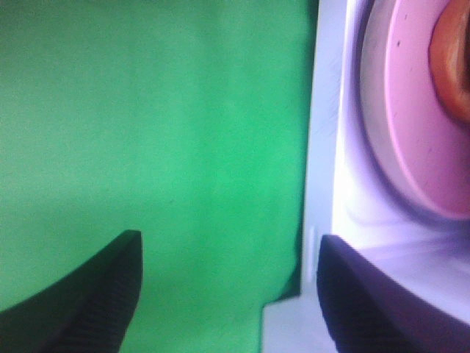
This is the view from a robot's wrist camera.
What's the straight-line gap from fingertip to the burger at pixel (457, 65)? Use millimeters. No need to be exact. Just the number.
=> 229
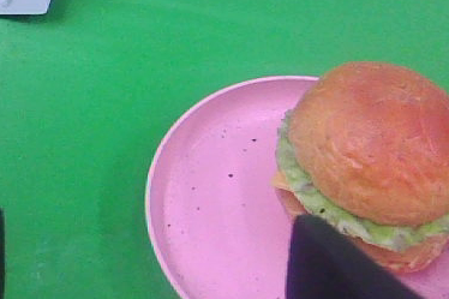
What's the straight-line gap from fingertip to the burger at pixel (379, 156)? Use millimeters. No need to be exact. Just the number.
=> 233
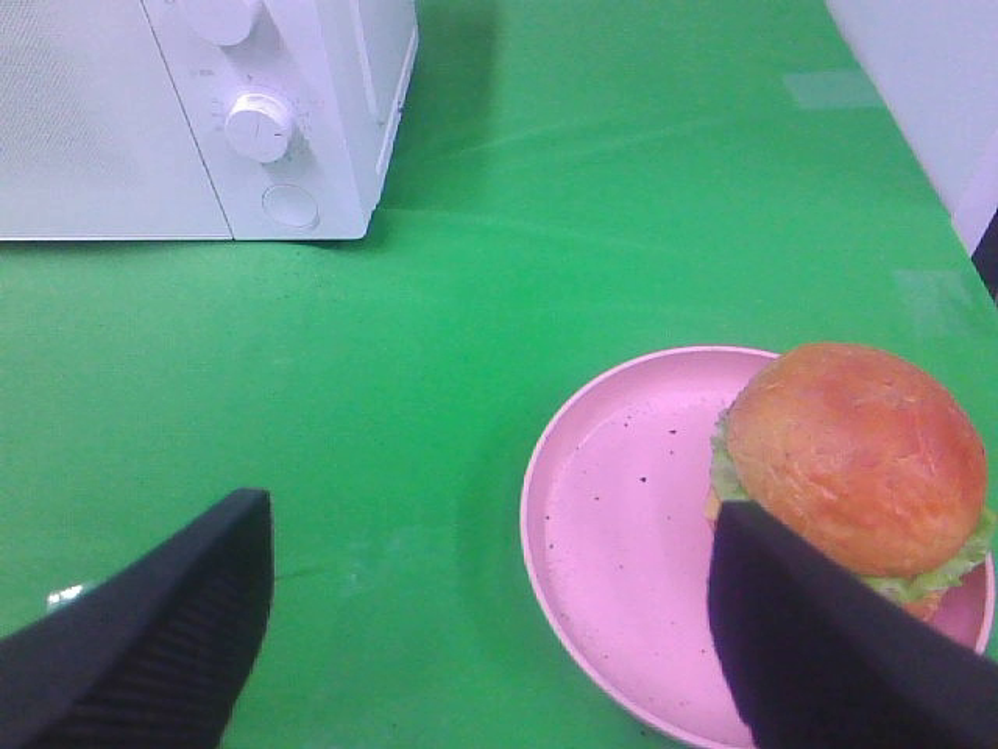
What's the straight-line gap from fingertip to the burger? Use millimeters. No need to be exact. Just the number.
=> 235
